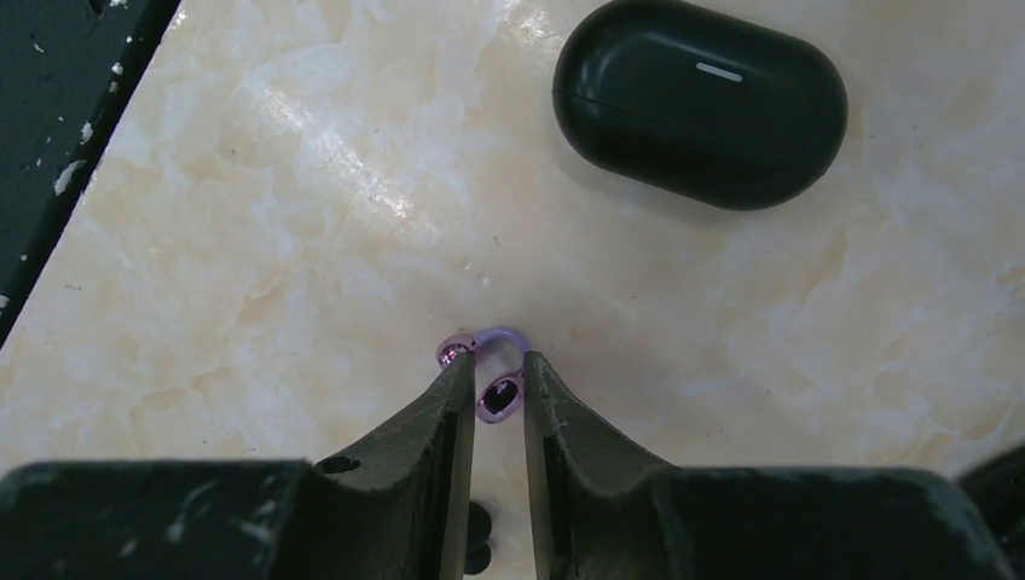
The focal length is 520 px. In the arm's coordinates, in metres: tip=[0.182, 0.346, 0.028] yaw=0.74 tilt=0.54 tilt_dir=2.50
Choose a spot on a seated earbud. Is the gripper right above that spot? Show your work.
Seated earbud: at (499, 401)
Where the gripper would land: (505, 344)
Gap right in the picture ≈ -0.002 m
Gap up in the picture ≈ -0.018 m
Picture right, in the arm's axes = (cos(yaw), sin(yaw)) = (cos(0.74), sin(0.74)) = (0.738, 0.674)
Picture up, in the arm's axes = (-sin(yaw), cos(yaw)) = (-0.674, 0.738)
Move = gap right × picture right + gap up × picture up = -0.002 × (0.738, 0.674) + (-0.018) × (-0.674, 0.738) = (0.011, -0.015) m
Goal = tip + move = (0.182, 0.346) + (0.011, -0.015) = (0.193, 0.331) m
Distance to move = √(0.011² + (-0.015)²) = 0.019 m
Lined up (within 0.02 m)? 0.019 < 0.02, so yes
